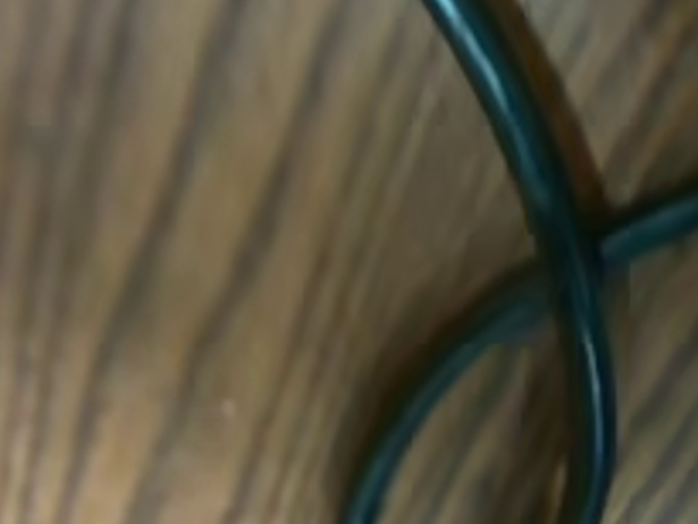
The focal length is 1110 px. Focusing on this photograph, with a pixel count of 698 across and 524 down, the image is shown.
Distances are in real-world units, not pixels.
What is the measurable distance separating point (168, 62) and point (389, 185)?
0.078 ft

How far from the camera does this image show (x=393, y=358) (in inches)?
4.84

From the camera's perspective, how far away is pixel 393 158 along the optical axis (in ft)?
0.36

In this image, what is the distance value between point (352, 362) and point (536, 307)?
0.075 ft

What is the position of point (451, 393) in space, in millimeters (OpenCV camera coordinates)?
(11, 14, 123)

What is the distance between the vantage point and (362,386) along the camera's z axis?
0.13 metres

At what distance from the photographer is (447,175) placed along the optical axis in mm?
110

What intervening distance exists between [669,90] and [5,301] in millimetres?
78

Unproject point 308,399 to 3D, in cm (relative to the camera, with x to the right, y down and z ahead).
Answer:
(-0.4, 1.6, 12.9)

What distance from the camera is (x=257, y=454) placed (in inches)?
5.33

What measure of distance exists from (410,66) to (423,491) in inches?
2.04

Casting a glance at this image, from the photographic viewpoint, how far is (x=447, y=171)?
4.33 inches

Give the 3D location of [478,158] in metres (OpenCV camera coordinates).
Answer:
(0.013, -0.010, 0.108)

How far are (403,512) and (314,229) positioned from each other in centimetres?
3.8

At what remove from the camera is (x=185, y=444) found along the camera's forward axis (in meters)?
0.14

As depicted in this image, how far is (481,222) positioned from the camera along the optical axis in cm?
11.2

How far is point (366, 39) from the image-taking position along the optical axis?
0.348 ft
